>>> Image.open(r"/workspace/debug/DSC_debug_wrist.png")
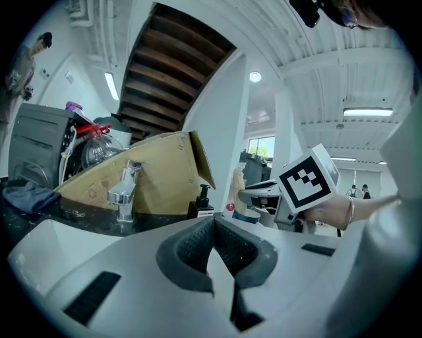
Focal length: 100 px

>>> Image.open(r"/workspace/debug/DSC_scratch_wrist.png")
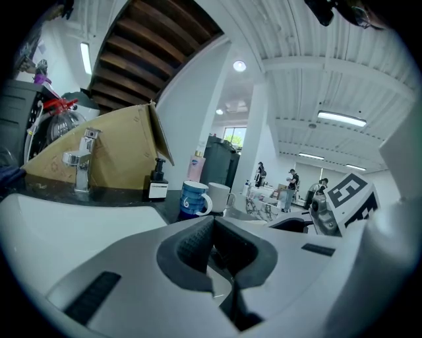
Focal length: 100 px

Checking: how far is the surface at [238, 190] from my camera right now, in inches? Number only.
55.0
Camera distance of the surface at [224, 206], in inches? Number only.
13.4
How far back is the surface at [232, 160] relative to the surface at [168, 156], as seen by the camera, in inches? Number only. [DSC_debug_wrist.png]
19.7
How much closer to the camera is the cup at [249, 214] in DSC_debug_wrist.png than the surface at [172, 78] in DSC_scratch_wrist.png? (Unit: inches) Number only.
41.5
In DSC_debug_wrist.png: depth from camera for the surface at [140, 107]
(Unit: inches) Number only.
55.3
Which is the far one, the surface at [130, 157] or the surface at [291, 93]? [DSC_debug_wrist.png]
surface at [291, 93]
